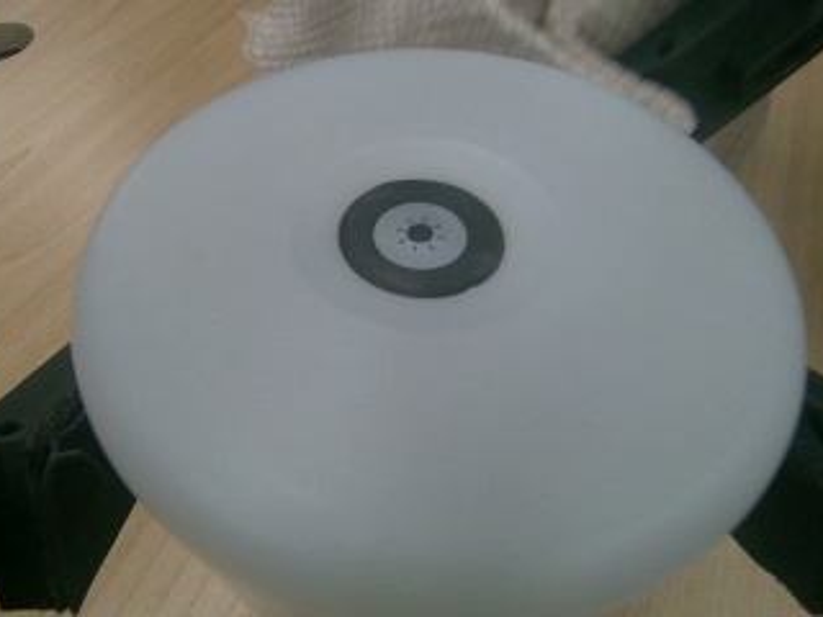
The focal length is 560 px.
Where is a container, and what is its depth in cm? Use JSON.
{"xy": [430, 335], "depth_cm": 5.5}
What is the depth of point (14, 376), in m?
0.196
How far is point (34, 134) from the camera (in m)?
0.279
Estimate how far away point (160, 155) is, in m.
0.073
